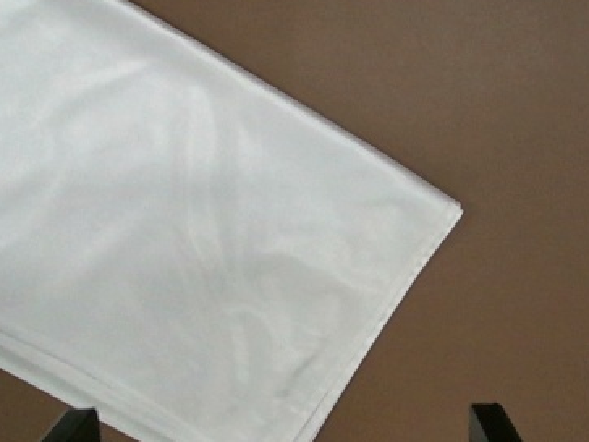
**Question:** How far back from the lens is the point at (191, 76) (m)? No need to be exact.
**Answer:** 0.55m

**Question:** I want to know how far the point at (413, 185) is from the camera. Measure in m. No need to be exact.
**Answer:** 0.55m

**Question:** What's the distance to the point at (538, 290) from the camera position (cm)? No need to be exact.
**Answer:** 57cm

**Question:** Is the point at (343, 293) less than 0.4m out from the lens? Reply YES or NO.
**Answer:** NO

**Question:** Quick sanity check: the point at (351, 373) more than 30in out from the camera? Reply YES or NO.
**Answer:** NO

